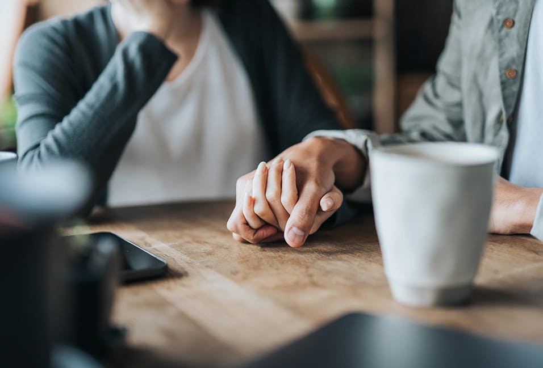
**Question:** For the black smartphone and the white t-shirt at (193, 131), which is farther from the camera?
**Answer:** white t-shirt

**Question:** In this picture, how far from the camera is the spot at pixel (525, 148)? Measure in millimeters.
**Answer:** 927

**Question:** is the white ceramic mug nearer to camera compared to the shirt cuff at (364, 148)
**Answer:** yes

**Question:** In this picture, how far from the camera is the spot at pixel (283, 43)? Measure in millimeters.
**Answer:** 1235

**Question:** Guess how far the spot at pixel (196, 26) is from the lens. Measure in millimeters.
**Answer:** 1245

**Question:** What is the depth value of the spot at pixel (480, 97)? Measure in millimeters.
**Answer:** 988

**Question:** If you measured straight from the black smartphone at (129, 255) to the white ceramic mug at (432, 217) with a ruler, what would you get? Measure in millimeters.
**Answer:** 257

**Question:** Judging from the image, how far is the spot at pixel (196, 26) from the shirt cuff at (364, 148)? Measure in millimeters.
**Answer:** 476

